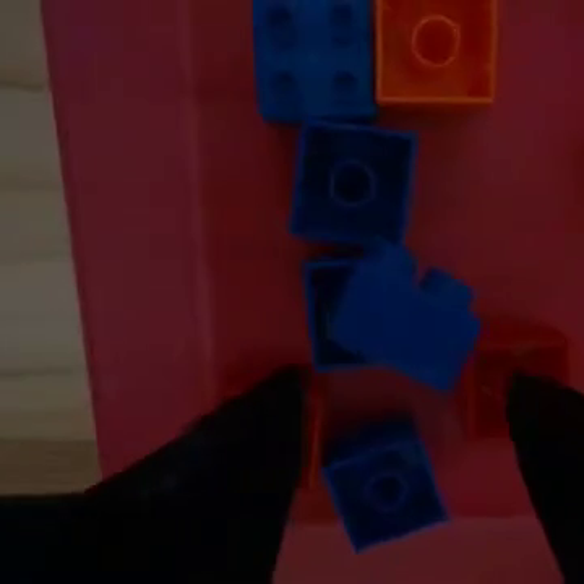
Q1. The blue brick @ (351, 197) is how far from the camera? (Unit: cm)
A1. 15.0 centimetres

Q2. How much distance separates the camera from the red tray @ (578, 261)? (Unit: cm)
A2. 17.7 centimetres

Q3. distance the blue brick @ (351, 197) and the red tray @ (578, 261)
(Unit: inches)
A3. 3.2 inches

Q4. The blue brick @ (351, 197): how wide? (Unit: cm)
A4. 3.2 centimetres

